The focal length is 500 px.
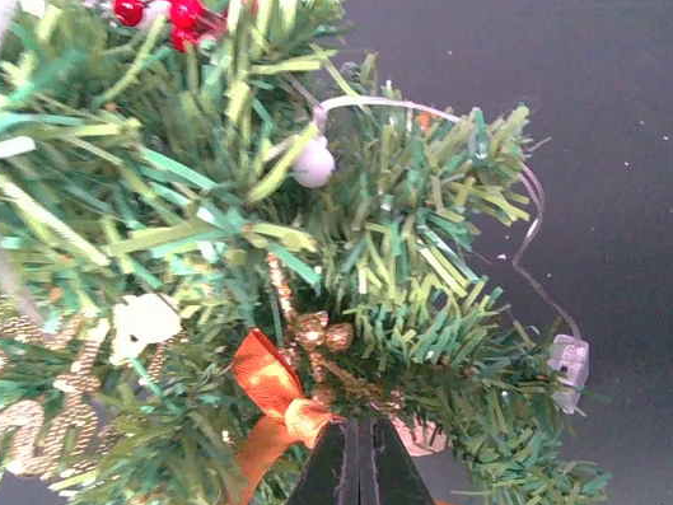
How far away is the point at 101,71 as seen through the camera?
105mm

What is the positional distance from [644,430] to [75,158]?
0.351m

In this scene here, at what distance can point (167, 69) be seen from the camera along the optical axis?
4.73 inches

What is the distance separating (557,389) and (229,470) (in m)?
0.095

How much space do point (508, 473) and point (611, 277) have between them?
24.5 centimetres

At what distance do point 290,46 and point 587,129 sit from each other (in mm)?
371

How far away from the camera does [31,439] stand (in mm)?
123

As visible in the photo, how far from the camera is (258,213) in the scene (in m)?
0.099

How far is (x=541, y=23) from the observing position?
487 mm

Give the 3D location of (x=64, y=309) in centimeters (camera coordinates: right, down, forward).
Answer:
(-5.1, 1.1, 9.3)

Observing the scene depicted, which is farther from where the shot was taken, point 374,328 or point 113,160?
point 374,328

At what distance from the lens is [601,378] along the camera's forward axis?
33.1 centimetres

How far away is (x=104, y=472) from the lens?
10.6cm

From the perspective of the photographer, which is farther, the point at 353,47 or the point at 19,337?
the point at 353,47

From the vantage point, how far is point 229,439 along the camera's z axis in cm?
12.7

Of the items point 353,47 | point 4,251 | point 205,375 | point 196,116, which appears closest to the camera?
point 4,251

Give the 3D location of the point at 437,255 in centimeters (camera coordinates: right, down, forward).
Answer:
(2.3, 0.1, 11.1)

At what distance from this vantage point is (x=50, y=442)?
4.92 inches

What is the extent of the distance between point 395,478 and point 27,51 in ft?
0.320

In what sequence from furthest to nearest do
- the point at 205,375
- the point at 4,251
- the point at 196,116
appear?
1. the point at 205,375
2. the point at 196,116
3. the point at 4,251

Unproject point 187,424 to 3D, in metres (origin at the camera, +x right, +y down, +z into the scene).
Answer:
(-0.037, 0.043, 0.123)

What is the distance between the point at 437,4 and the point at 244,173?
0.554 m

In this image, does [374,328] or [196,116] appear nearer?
[196,116]
